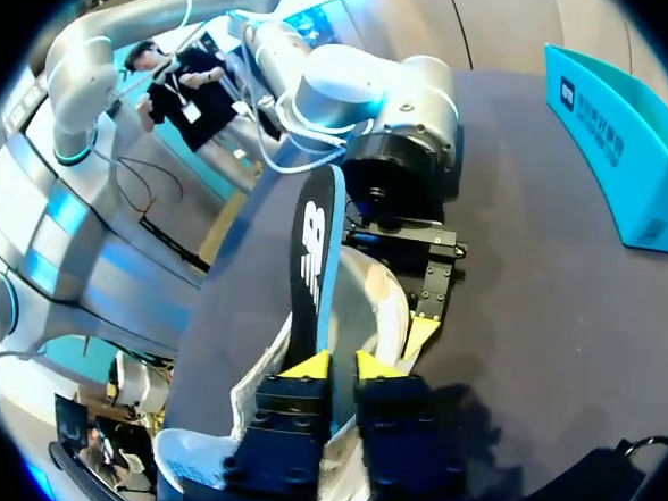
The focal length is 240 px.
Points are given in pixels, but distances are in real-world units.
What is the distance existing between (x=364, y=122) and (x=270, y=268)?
0.250 m

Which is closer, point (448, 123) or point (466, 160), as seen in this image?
point (448, 123)

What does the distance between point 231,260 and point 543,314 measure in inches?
17.44

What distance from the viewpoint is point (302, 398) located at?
7.2 cm

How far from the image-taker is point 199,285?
2.431 feet

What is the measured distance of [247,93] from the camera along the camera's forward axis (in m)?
1.990

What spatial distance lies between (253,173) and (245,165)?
4.30 inches

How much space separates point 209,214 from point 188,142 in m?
1.183

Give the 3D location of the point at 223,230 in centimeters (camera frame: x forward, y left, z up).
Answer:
(208.0, 104.2, 20.2)

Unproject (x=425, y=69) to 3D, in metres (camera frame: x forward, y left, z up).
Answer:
(0.225, -0.112, 0.235)

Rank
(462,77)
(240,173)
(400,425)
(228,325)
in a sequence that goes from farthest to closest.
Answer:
(240,173), (462,77), (228,325), (400,425)

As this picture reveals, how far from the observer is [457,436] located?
0.132m

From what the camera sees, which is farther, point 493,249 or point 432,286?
point 493,249

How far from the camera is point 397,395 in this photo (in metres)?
0.072

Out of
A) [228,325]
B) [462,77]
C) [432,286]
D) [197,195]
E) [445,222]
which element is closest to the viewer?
[432,286]

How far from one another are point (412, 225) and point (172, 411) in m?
0.465

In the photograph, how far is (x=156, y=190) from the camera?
5.566 feet

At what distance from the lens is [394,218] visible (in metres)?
0.196

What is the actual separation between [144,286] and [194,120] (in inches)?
40.41

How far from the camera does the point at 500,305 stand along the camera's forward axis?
0.176 meters

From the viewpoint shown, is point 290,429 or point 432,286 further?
point 432,286

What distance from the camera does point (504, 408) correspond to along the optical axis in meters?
0.127

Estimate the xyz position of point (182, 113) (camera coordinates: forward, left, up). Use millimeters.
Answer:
(969, 846, 775)
